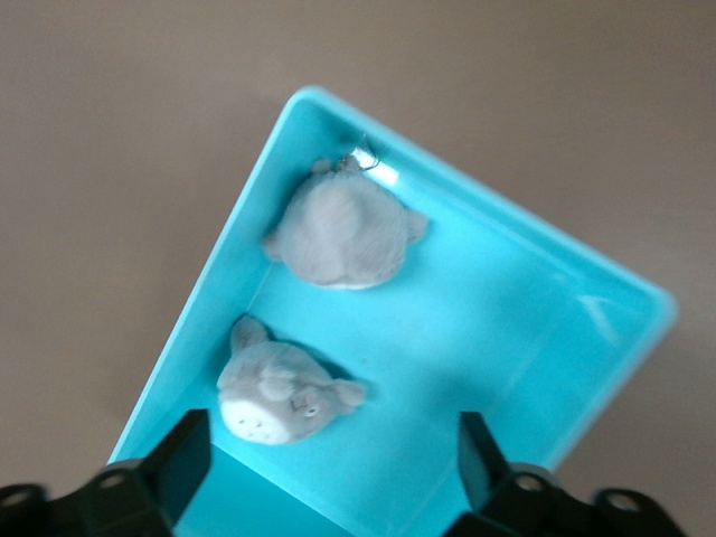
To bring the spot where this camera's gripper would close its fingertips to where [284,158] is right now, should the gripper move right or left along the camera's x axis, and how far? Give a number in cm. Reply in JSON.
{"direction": "left", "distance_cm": 3.8}

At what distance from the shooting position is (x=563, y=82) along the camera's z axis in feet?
1.022

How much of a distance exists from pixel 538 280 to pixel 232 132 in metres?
0.272

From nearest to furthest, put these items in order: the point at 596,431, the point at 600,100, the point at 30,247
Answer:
the point at 600,100 → the point at 596,431 → the point at 30,247

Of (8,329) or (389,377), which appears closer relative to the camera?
(389,377)

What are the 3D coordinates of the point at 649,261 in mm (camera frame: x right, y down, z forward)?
(215, -9, 321)

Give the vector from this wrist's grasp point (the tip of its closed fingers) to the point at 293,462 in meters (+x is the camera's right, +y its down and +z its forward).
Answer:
(-0.051, 0.110, 0.228)

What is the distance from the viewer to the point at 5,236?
40.1cm

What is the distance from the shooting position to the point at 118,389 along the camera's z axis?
40.8cm

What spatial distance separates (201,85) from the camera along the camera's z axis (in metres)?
0.351

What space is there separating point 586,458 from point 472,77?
1.031ft

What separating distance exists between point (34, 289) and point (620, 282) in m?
0.485

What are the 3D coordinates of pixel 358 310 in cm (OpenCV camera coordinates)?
(-0.2, 3.1, 36.1)

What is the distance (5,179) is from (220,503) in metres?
0.347

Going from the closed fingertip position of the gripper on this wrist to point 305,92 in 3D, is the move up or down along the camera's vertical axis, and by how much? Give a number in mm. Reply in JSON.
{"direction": "up", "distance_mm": 165}

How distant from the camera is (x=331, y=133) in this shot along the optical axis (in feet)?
1.029

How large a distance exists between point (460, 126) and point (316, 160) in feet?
0.367

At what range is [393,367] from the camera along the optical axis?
1.193ft

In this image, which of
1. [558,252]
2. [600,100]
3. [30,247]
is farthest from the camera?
[30,247]

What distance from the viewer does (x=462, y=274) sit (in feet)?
1.125

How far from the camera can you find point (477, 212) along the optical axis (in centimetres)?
32.8

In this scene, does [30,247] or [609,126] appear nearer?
[609,126]

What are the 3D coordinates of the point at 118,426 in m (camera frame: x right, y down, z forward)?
(-0.235, 0.148, 0.415)

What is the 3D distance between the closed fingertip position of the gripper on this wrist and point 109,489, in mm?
79

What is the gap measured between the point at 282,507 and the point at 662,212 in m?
0.389

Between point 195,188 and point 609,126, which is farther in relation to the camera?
point 195,188

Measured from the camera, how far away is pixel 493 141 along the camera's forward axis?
0.325 meters
